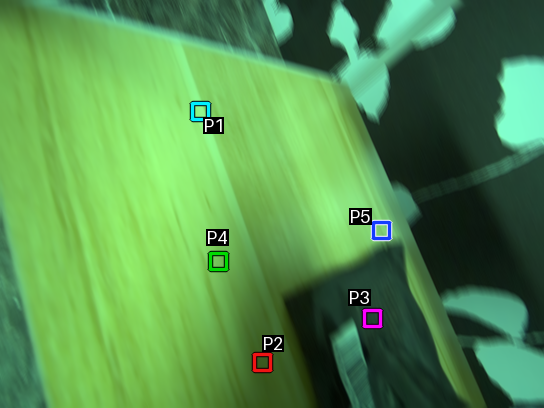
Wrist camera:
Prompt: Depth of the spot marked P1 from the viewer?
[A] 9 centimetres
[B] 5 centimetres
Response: A

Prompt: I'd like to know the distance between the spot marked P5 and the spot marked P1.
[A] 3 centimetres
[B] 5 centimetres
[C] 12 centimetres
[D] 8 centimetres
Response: C

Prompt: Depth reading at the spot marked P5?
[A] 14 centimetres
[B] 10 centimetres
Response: A

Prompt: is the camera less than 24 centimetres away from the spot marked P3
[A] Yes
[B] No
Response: A

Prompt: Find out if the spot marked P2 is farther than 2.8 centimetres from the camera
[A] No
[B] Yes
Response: B

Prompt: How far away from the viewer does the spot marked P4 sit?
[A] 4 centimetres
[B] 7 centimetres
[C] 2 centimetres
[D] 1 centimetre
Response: B

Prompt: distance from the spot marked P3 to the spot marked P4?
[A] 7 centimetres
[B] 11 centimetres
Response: A

